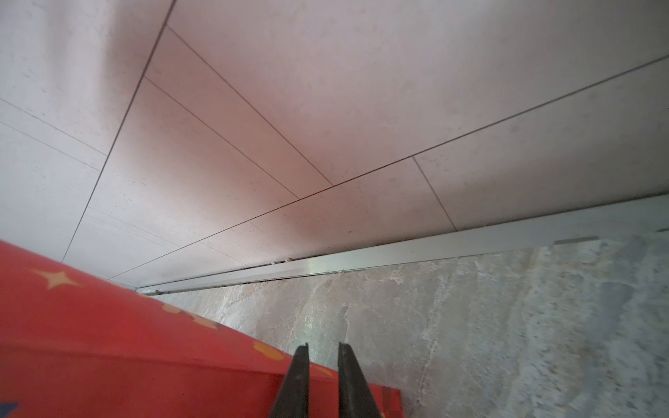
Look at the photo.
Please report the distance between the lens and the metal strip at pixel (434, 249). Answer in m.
about 0.182 m

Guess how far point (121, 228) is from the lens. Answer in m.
about 0.329 m

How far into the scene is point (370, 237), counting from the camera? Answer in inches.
about 8.8 in

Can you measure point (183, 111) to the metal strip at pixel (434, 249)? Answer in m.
about 0.193 m

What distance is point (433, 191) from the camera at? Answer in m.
about 0.156 m

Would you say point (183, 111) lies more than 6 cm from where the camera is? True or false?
true

